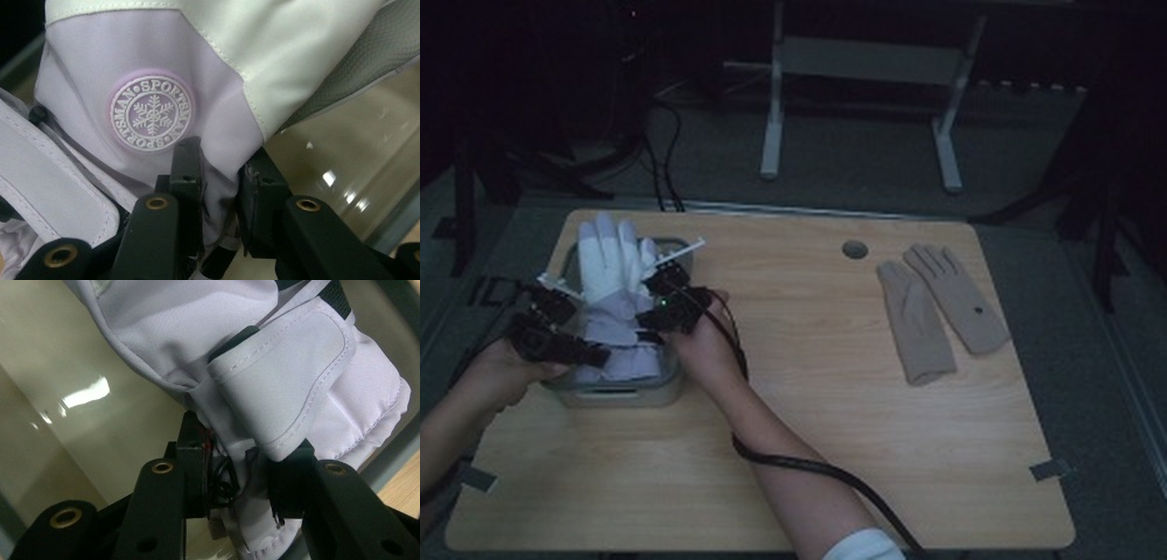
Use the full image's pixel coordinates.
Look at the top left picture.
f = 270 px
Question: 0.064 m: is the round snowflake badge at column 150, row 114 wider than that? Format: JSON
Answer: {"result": false}

